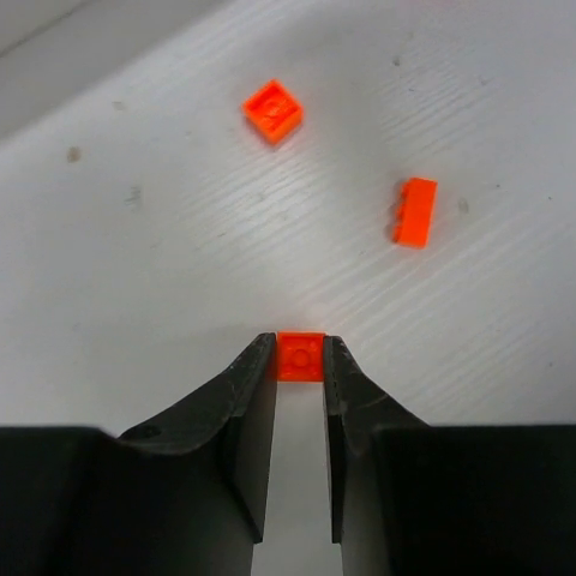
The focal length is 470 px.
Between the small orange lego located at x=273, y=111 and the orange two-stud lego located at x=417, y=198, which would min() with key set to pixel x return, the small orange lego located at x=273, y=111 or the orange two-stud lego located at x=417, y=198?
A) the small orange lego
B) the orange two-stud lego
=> A)
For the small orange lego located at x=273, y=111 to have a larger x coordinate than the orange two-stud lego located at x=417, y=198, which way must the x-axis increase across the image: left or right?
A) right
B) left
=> B)
